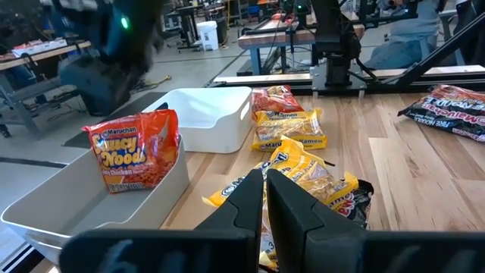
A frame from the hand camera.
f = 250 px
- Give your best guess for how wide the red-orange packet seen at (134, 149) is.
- 0.128 meters, roughly.
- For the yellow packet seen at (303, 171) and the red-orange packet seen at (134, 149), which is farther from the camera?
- That would be the red-orange packet.
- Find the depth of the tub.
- About 0.336 meters from the camera.
